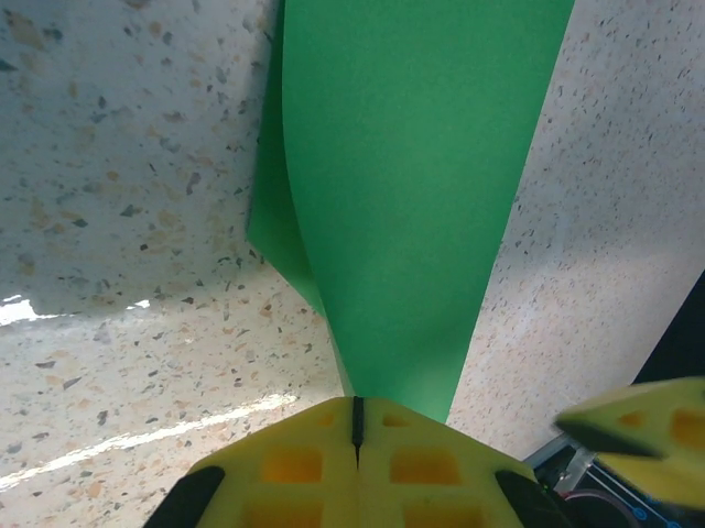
[request] How far away along the pointing direction is the green sheet at 402,107 from the gripper fingertips in inches?
[reply] About 1.9 inches along the axis.
[request] The green sheet at 402,107 — left of the gripper or not? Return a boolean.
[reply] False
[request] Should the arm shift up or down, in the image from its camera, to be aimed at the green sheet at 402,107?
[reply] Up, in the camera frame.
